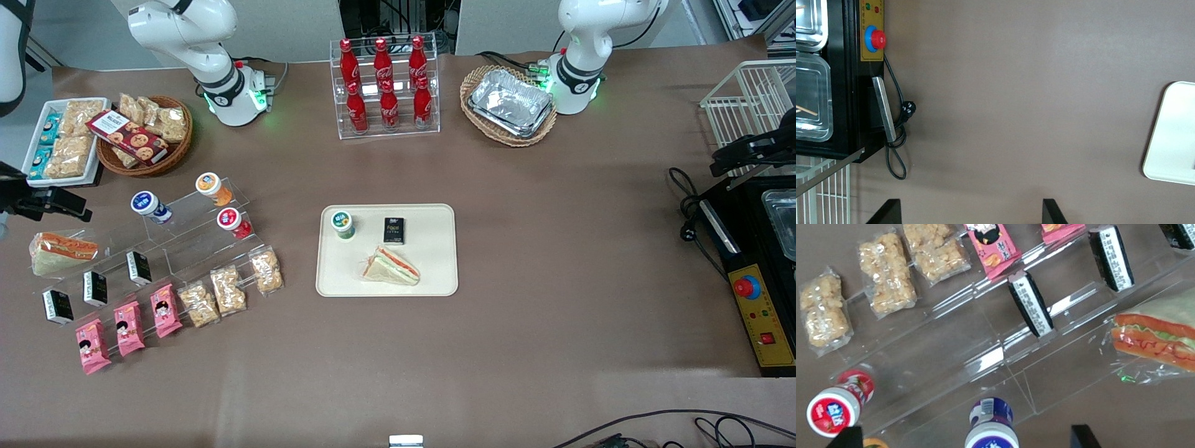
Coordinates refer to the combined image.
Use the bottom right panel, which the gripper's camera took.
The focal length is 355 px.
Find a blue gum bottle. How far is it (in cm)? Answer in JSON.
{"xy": [990, 446], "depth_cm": 34.0}
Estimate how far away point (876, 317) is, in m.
0.55
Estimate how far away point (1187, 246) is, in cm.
40.0
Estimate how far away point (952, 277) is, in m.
0.54
